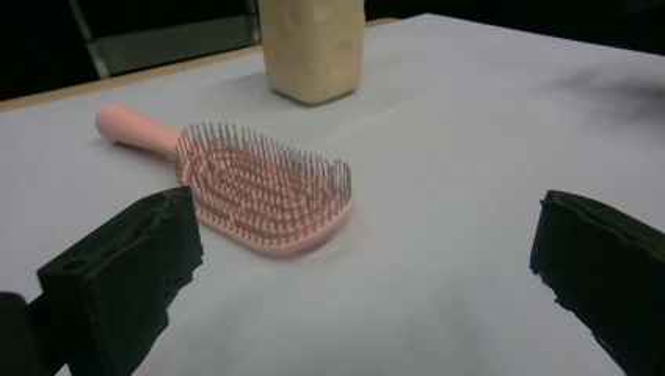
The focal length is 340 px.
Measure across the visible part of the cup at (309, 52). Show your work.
Real size ~ 9.8 cm
Edge pixels: (264, 52), (363, 52)
Apparent size = 363 - 264 = 99 px
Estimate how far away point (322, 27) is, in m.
0.29
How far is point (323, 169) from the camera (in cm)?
25.2
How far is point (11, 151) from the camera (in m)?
0.27
